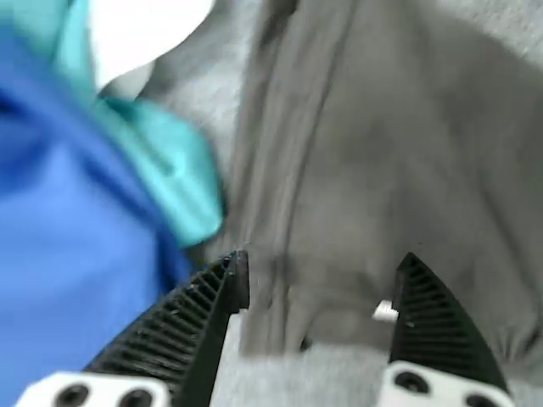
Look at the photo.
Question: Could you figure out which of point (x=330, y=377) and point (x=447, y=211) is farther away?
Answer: point (x=330, y=377)

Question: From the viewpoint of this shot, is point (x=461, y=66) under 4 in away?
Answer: no

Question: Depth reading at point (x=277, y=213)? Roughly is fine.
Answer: about 7 in

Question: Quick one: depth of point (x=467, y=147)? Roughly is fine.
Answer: about 6 in

